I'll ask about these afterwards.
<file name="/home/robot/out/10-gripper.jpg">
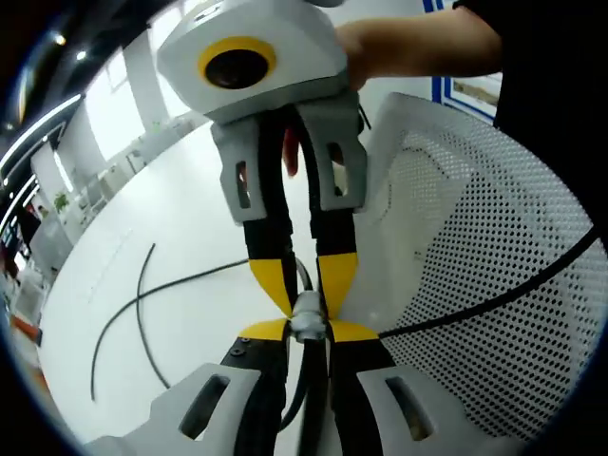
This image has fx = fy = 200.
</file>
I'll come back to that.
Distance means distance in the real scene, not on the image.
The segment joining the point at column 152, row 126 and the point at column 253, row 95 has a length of 299.5 cm.
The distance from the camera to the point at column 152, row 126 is 182.3 cm.
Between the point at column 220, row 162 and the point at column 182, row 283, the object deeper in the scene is the point at column 220, row 162.
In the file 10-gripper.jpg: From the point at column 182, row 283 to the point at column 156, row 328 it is 9.5 cm.
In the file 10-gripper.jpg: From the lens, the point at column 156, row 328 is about 22.5 cm away.
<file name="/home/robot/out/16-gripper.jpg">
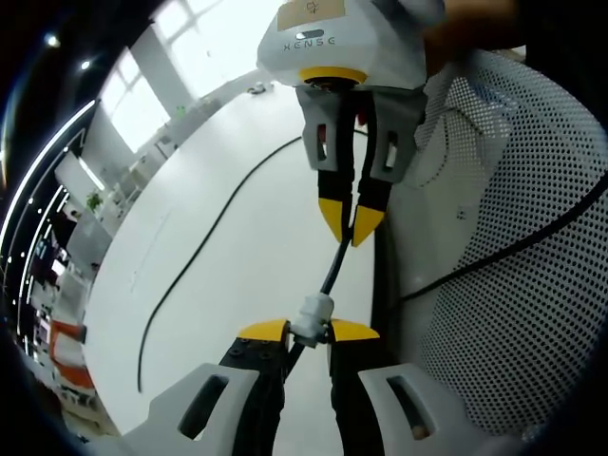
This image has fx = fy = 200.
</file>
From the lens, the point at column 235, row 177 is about 46.3 cm away.
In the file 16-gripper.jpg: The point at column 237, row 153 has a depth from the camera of 55.9 cm.
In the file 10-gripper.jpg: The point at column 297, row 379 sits 18.0 cm from the camera.
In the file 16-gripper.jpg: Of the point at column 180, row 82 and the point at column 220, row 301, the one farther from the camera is the point at column 180, row 82.
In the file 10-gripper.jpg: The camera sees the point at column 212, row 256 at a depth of 32.6 cm.
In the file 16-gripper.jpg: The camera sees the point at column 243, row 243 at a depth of 32.1 cm.
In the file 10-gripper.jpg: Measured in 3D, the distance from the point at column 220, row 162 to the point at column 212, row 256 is 45.4 cm.
